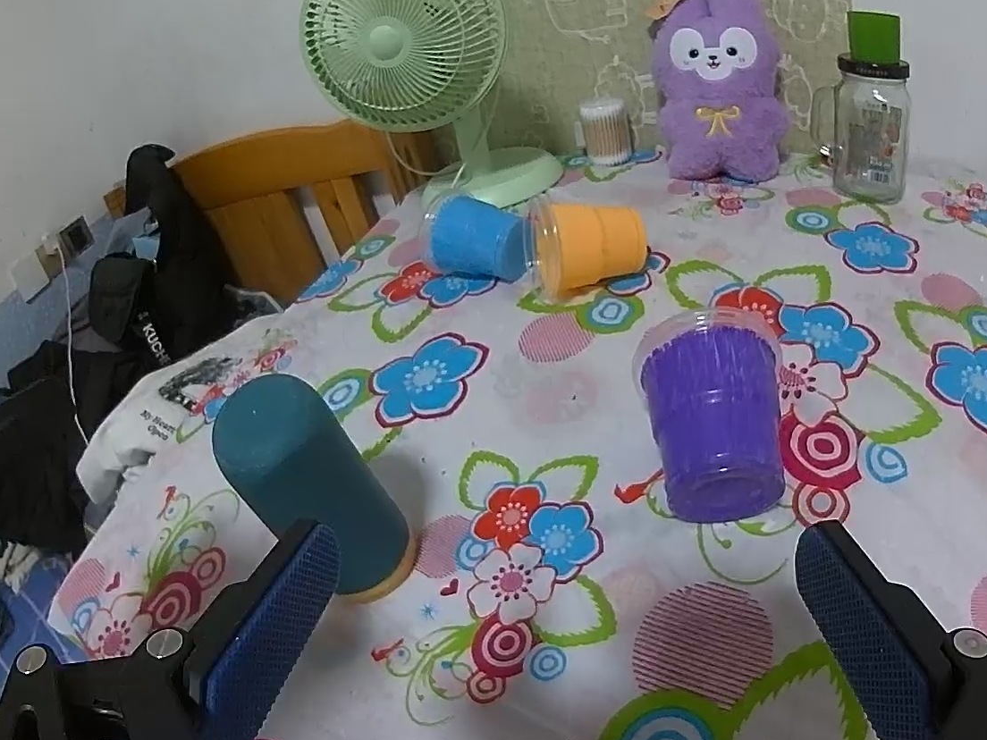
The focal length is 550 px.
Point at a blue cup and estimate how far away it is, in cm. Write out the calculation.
Location: (477, 239)
Edges: (429, 230), (531, 248)
Span in pixels = sqrt((531 - 429)^2 + (248 - 230)^2) = 104 px
Real span ≈ 8.6 cm
Depth = focal length * real span / span in pixels = 550 * 8.6 / 104 = 45.5 cm
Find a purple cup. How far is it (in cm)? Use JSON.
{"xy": [714, 418], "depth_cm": 22.7}
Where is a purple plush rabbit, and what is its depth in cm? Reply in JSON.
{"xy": [719, 83], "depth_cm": 48.3}
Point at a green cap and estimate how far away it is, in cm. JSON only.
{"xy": [876, 37], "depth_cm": 36.6}
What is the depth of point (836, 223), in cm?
43.9
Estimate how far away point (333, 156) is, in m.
0.736
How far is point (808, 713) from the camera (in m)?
0.167
